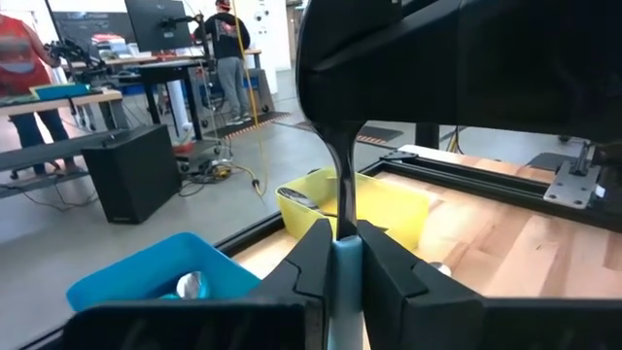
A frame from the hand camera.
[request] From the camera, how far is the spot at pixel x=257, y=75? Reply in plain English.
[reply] The z-distance from the camera to the spot at pixel x=257, y=75 is 477.5 centimetres.
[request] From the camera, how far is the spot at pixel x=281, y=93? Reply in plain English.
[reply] The z-distance from the camera to the spot at pixel x=281, y=93 is 578.1 centimetres.
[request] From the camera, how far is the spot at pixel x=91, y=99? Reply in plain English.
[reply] The z-distance from the camera to the spot at pixel x=91, y=99 is 225.6 centimetres.
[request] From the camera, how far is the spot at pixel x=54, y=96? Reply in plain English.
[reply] The z-distance from the camera to the spot at pixel x=54, y=96 is 226.2 centimetres.
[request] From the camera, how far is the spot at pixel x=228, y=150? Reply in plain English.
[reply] The z-distance from the camera to the spot at pixel x=228, y=150 is 348.3 centimetres.
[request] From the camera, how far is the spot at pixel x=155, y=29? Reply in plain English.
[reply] The z-distance from the camera to the spot at pixel x=155, y=29 is 275.2 centimetres.
